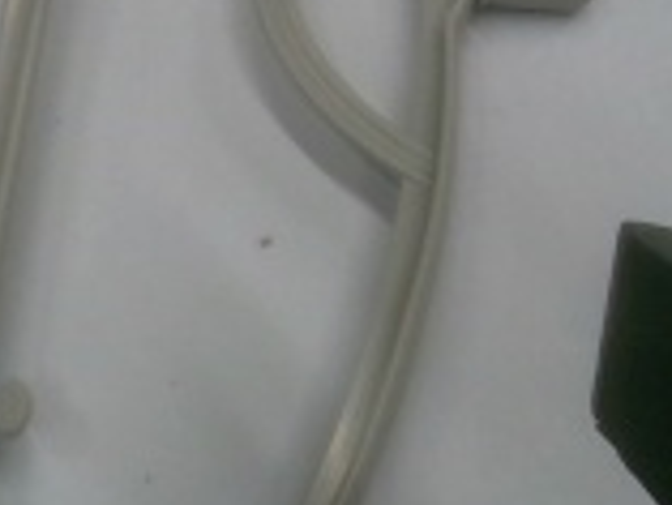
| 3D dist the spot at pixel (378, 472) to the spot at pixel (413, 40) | 102mm |
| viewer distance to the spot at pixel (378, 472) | 171mm |
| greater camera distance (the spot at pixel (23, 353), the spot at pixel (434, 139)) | the spot at pixel (434, 139) |
